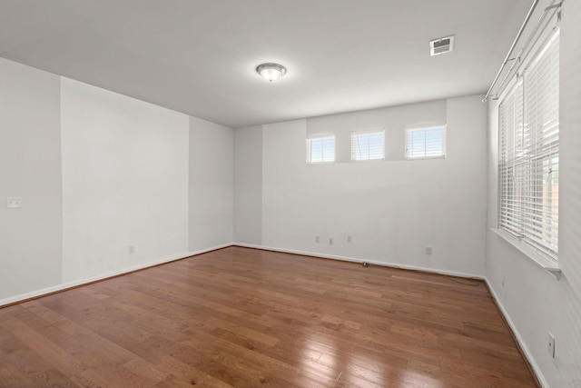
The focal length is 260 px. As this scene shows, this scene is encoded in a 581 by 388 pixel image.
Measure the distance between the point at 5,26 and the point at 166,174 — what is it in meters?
2.64

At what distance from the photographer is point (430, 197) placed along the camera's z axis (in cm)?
414

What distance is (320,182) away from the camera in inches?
200

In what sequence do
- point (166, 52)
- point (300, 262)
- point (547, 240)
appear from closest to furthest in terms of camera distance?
point (547, 240), point (166, 52), point (300, 262)

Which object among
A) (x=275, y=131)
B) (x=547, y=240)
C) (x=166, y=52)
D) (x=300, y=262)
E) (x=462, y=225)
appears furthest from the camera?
(x=275, y=131)

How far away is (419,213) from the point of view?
13.8 feet

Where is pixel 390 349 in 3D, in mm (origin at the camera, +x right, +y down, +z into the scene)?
(810, 1253, 2104)

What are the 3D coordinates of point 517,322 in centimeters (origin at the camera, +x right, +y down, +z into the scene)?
(199, 112, 228)

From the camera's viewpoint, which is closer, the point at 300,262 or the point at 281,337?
the point at 281,337

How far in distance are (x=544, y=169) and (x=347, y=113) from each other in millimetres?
3324

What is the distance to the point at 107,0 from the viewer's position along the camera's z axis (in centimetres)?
196

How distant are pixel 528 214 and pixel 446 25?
5.74 feet

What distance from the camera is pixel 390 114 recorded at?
4.44m

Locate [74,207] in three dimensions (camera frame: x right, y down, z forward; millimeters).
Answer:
(-2854, 180, 3449)

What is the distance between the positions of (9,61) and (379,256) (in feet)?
18.3

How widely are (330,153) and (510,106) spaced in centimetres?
276

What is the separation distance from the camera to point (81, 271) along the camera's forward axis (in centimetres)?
352

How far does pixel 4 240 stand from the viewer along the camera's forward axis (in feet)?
9.39

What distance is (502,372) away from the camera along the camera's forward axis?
1842mm

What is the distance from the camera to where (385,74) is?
3199 millimetres

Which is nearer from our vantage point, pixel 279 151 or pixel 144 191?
pixel 144 191

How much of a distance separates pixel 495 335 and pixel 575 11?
243 cm

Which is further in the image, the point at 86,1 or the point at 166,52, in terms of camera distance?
the point at 166,52
